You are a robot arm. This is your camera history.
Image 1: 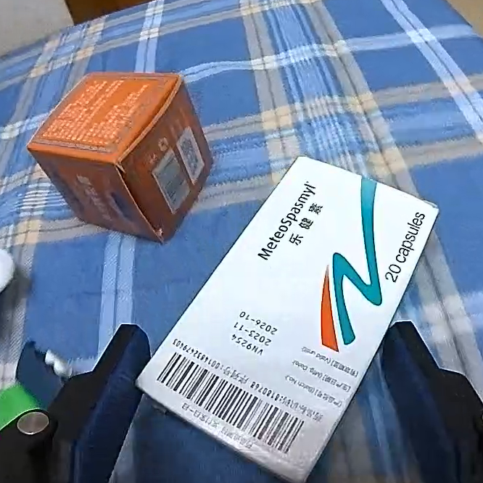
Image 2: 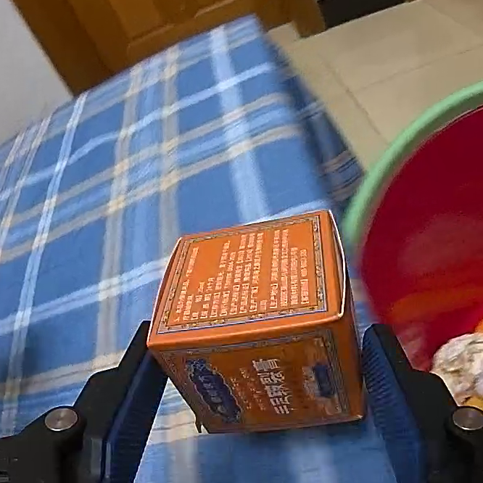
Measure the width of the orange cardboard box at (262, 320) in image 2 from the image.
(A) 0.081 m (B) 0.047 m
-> (B) 0.047 m
